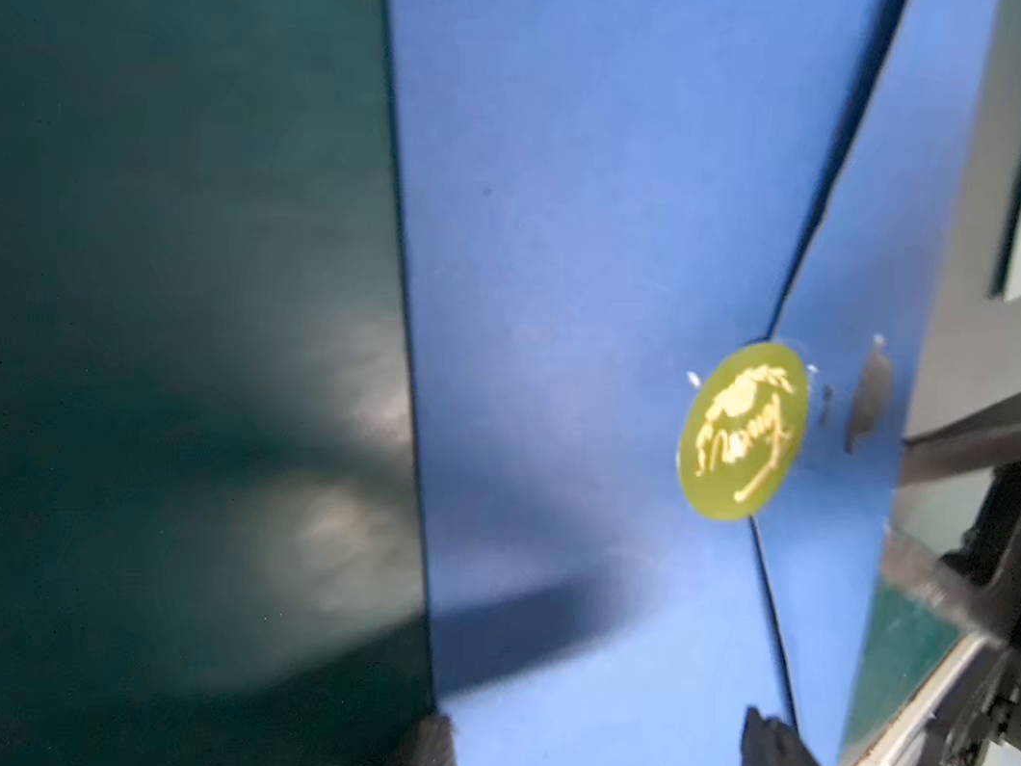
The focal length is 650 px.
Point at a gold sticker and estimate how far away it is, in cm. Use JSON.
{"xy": [743, 433], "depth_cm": 12.5}
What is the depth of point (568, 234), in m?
0.084
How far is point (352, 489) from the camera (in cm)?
7.5
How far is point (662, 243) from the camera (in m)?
0.095
